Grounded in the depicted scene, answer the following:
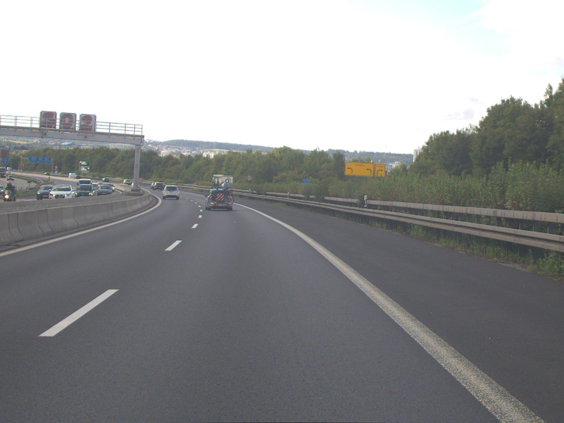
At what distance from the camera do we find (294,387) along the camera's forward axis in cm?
940

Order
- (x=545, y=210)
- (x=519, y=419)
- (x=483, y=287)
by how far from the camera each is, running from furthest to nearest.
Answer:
(x=545, y=210)
(x=483, y=287)
(x=519, y=419)

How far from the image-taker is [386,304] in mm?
16183

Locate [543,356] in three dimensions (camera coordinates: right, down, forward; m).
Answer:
(2.44, 1.35, 11.26)

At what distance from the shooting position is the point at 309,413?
8351 mm

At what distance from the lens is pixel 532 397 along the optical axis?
8.99m

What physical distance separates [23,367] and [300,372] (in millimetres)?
2363

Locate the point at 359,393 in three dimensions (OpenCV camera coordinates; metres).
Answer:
(0.59, 1.38, 9.19)

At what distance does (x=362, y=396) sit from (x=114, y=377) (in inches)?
85.1

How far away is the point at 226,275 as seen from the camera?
69.8ft

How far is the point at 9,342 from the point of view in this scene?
11.9 m

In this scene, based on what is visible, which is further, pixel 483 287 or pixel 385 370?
pixel 483 287

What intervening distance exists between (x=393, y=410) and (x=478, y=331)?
4816 millimetres

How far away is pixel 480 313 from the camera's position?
48.8 ft

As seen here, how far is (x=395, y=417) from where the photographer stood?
8262 mm

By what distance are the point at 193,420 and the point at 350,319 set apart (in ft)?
21.1

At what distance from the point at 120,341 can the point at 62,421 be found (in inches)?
168

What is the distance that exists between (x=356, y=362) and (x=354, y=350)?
72cm

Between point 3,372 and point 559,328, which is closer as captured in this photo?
point 3,372

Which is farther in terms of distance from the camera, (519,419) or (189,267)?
(189,267)

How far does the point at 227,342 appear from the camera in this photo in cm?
1221

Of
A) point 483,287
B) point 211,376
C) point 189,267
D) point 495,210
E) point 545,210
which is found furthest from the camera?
point 495,210

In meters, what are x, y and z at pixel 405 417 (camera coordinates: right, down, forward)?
(0.84, 1.39, 8.19)
